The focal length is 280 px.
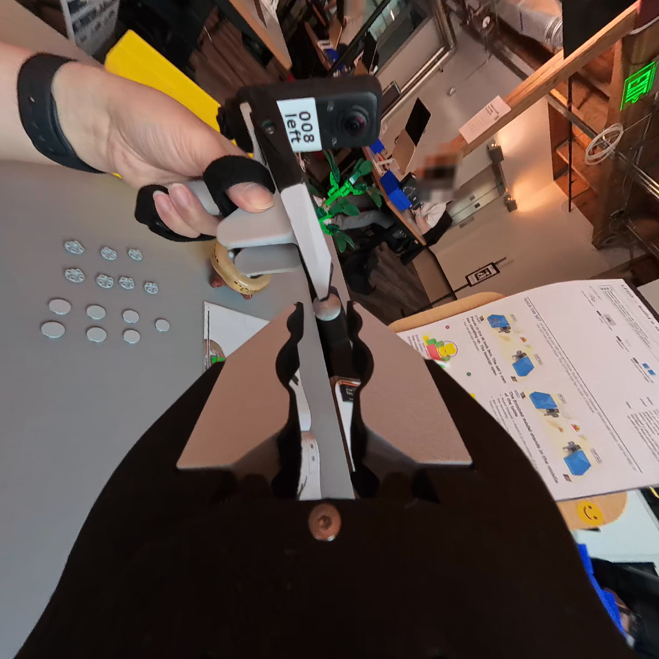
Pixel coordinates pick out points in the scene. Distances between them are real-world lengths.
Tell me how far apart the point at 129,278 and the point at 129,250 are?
0.046 metres

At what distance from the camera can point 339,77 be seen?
203 millimetres

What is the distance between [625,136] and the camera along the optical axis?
334.6 cm

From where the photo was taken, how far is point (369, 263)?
2518 millimetres

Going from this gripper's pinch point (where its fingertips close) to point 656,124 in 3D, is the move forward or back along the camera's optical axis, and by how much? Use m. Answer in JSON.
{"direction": "forward", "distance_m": 3.130}

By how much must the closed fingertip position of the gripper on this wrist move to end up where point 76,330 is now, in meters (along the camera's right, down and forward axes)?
(-0.254, 0.014, 0.127)

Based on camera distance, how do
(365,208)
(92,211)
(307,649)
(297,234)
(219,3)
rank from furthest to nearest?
(365,208)
(219,3)
(92,211)
(297,234)
(307,649)

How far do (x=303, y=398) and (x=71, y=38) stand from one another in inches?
58.80

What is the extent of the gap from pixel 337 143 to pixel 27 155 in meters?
0.224

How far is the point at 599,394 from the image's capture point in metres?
0.373

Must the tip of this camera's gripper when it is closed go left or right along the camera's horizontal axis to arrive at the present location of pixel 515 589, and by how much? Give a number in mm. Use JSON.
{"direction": "right", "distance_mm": 30}

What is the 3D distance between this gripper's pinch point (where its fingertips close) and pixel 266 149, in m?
0.097

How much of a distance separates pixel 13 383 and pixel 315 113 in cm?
32.9

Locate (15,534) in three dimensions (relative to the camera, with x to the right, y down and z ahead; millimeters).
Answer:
(-225, 147, 198)

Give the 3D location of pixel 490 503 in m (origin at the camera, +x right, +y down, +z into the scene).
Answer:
(0.033, 0.035, 0.056)

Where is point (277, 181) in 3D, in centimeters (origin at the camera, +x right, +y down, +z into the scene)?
(-2.9, -8.3, 15.5)

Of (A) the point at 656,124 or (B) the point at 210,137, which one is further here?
(A) the point at 656,124

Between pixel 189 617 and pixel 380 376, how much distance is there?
66 mm

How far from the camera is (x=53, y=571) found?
0.203 meters

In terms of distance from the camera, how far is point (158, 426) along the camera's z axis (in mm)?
72

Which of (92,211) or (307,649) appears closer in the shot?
(307,649)

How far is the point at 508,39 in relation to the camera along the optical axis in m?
4.772

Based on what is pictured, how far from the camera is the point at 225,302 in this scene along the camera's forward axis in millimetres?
443

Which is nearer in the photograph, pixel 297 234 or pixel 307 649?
pixel 307 649

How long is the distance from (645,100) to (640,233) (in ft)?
8.643

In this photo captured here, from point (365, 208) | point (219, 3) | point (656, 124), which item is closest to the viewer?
point (219, 3)

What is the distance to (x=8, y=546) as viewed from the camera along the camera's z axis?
193 mm
